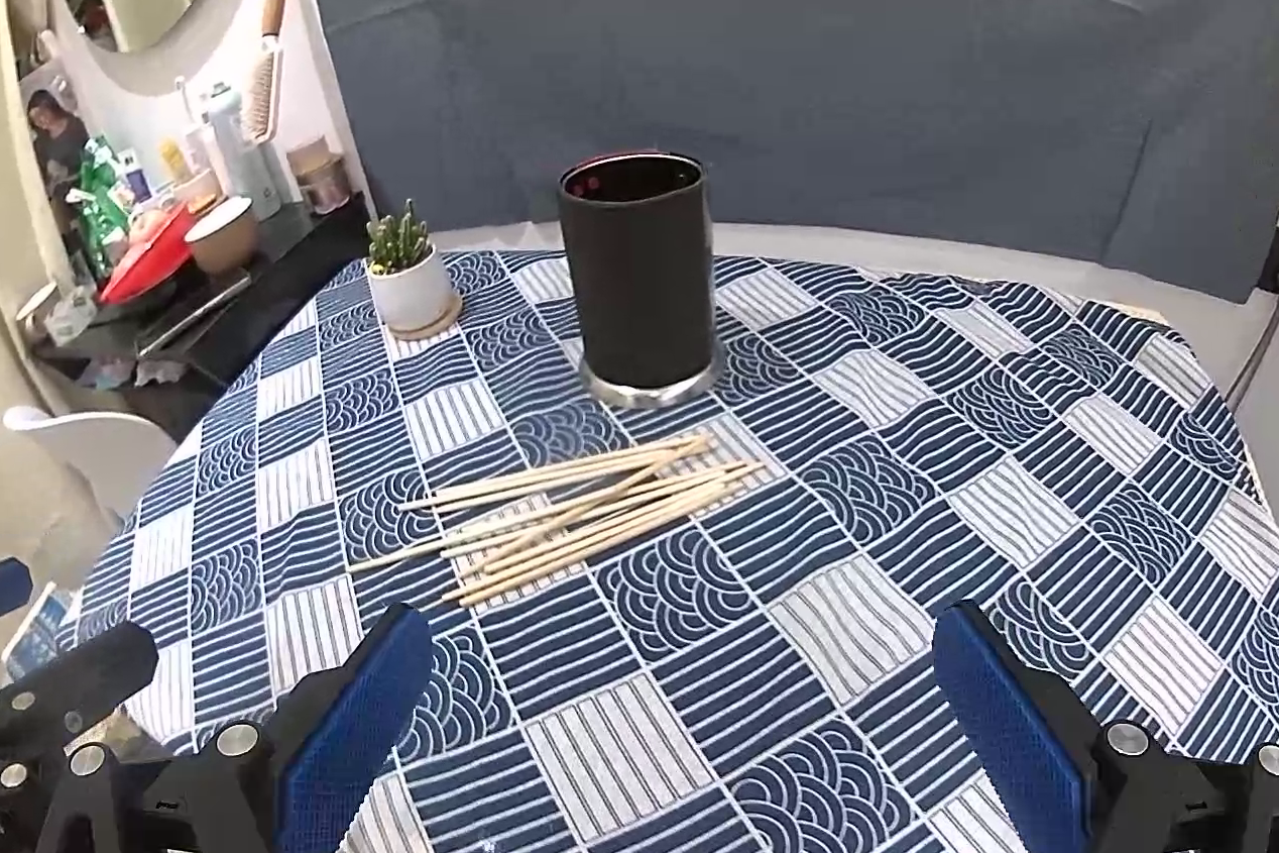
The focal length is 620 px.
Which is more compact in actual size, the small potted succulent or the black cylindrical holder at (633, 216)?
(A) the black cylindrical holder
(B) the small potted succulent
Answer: (B) the small potted succulent
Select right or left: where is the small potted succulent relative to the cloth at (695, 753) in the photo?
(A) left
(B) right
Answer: (A) left
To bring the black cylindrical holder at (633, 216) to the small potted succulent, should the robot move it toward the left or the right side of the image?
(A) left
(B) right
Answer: (A) left
